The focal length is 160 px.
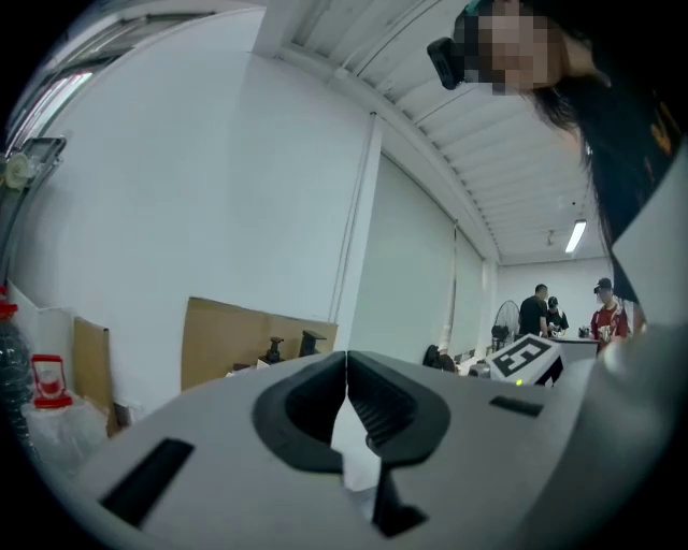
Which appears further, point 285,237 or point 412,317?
point 412,317

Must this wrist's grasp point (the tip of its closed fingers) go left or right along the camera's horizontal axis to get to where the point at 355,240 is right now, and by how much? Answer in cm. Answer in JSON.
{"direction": "right", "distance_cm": 4.9}

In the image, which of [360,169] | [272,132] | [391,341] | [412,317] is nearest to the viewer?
[272,132]

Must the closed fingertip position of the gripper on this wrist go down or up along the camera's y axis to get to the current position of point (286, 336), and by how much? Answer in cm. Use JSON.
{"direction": "down", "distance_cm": 20.1}

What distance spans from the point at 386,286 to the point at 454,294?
55.24 inches

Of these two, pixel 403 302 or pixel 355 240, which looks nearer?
pixel 355 240

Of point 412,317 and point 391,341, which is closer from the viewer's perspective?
point 391,341

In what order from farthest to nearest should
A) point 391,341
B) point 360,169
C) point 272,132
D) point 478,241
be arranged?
point 478,241
point 391,341
point 360,169
point 272,132

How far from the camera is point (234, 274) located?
536 mm

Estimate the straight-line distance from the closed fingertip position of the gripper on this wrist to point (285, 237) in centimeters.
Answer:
63.3

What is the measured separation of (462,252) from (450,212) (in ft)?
2.336

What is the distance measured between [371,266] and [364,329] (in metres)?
0.448

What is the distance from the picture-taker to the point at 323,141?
78.1 centimetres

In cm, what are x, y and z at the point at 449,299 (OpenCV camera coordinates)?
(139.2, 35.2, 189.0)

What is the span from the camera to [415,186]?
1.575 meters

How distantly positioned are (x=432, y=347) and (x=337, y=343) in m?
1.471

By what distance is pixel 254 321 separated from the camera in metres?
0.538

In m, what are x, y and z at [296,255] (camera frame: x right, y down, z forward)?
(-0.207, -0.075, 0.675)

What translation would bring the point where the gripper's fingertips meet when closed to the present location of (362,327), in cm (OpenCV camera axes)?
(12.1, 32.7, 97.2)

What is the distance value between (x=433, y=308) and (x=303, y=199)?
5.525 feet

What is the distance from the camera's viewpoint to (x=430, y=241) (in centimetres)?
165.0

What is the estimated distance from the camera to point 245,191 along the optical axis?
0.566 meters

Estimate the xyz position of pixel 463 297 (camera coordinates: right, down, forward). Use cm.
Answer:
(185.2, 38.1, 215.0)

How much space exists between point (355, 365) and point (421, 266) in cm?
162.8

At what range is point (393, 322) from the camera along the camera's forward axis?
1261 mm

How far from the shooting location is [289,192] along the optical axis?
26.44 inches

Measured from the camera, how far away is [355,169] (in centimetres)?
89.4
